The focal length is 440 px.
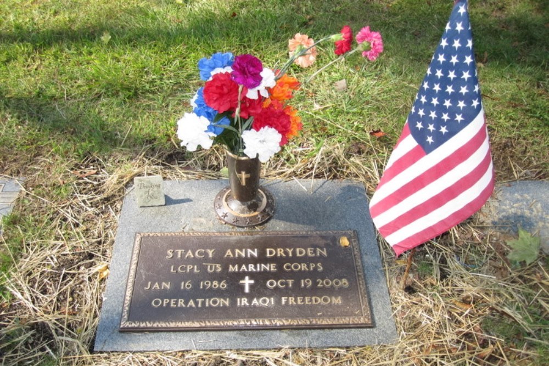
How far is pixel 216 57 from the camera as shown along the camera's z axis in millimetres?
1925

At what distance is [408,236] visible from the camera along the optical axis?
2.03 metres

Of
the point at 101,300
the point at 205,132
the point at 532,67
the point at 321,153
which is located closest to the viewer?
the point at 205,132

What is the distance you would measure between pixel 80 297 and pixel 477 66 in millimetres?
3340

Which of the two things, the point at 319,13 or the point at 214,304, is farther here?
the point at 319,13

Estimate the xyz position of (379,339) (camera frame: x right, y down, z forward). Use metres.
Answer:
(0.50, 0.75, 2.11)

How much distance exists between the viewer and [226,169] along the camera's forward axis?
2.76 meters

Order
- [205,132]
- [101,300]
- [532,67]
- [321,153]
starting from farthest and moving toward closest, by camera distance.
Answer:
[532,67]
[321,153]
[101,300]
[205,132]

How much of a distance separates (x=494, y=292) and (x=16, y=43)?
13.0 feet

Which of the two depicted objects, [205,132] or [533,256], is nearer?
[205,132]

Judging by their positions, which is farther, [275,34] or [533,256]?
[275,34]

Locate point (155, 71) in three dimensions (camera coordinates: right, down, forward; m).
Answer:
(-0.94, -0.88, 3.46)

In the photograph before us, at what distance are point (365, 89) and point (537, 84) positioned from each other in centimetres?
139

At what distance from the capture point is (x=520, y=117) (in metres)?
3.23

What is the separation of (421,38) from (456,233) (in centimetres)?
206

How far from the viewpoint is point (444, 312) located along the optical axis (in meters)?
2.23

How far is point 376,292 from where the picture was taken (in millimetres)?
2264

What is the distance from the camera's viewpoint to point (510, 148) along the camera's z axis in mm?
3027

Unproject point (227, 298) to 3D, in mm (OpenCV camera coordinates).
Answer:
(-231, 566, 2168)

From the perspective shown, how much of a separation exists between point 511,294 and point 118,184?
7.60 ft

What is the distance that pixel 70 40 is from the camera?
372 cm

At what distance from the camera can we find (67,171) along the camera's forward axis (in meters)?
2.82

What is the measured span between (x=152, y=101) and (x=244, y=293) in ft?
5.83
